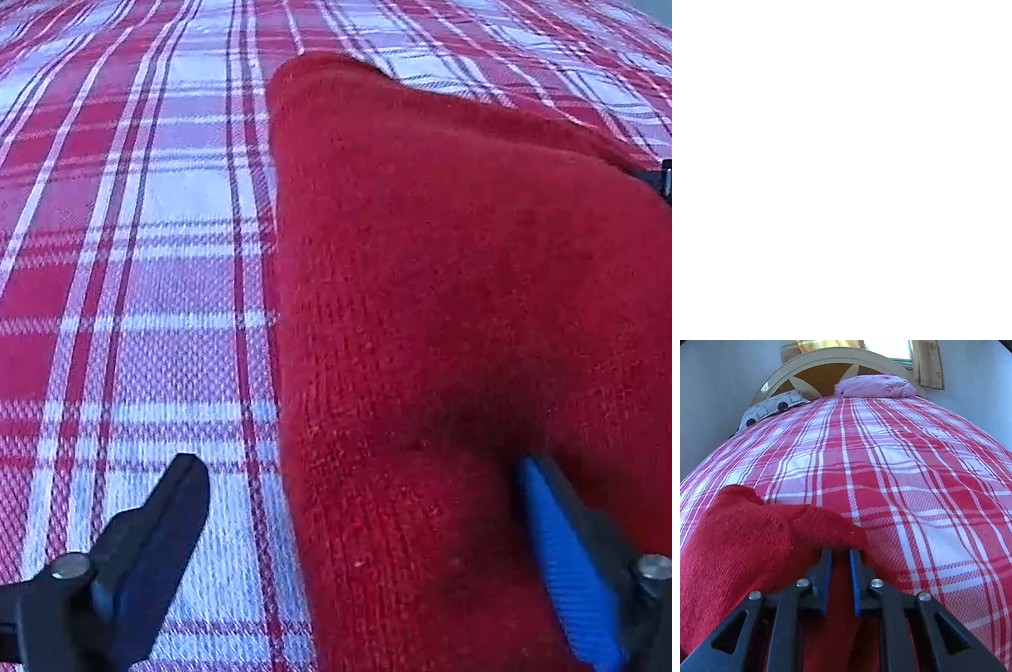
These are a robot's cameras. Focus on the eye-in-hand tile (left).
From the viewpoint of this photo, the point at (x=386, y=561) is 94 mm away.
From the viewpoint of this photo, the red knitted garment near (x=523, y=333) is 126 mm away.
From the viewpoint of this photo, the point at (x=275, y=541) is 115 mm away.
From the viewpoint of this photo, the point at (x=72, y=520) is 113 mm away.
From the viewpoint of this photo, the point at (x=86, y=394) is 140 mm away.
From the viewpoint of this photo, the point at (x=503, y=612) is 88 mm away.
